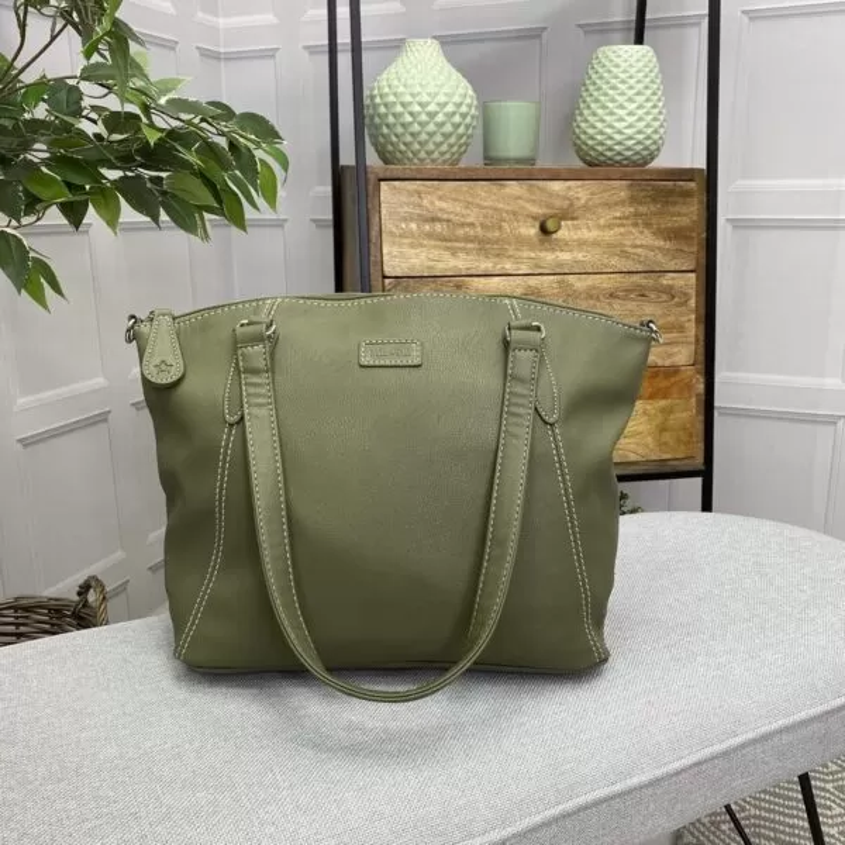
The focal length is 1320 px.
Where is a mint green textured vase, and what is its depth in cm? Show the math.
Location: (421, 109)
Opposite edges: (420, 164), (421, 40)
Apparent size = √((421 - 420)² + (164 - 40)²) = 124 px
Physical size ≈ 15.5 cm
Depth = focal length · physical size / apparent size = 1320 · 15.5 / 124 = 165.0 cm
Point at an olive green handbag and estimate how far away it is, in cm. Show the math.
Location: (389, 483)
Opposite edges: (161, 479), (613, 483)
Apparent size = √((613 - 161)² + (483 - 479)²) = 452 px
Physical size ≈ 36.1 cm
Depth = focal length · physical size / apparent size = 1320 · 36.1 / 452 = 105.4 cm
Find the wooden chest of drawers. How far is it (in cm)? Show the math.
Location: (561, 264)
Opposite edges: (347, 171), (702, 340)
Apparent size = √((702 - 347)² + (340 - 171)²) = 393 px
Physical size ≈ 50.2 cm
Depth = focal length · physical size / apparent size = 1320 · 50.2 / 393 = 168.6 cm
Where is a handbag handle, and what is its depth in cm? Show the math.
Location: (278, 511)
Opposite edges: (252, 486), (520, 517)
Apparent size = √((520 - 252)² + (517 - 486)²) = 270 px
Physical size ≈ 21.1 cm
Depth = focal length · physical size / apparent size = 1320 · 21.1 / 270 = 103.2 cm
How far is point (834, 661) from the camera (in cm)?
109.7
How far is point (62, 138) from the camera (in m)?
1.08
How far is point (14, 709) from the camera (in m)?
1.05
